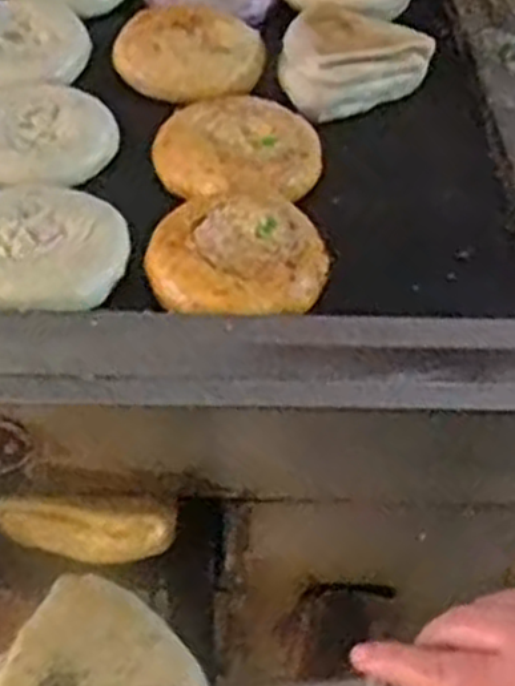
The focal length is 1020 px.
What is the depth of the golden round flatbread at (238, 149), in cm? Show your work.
Edge pixels: (151, 147), (322, 151)
True size ≈ 10.8 cm
Size in pixels = √((322 − 151)² + (151 − 147)²) = 171 px
Depth = focal length × true size / size in pixels = 1020 × 10.8 / 171 = 64.4 cm
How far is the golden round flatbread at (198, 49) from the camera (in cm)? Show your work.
Edge pixels: (111, 55), (266, 55)
True size ≈ 10.8 cm
Size in pixels = 266 − 111 = 155 px
Depth = focal length × true size / size in pixels = 1020 × 10.8 / 155 = 71.1 cm
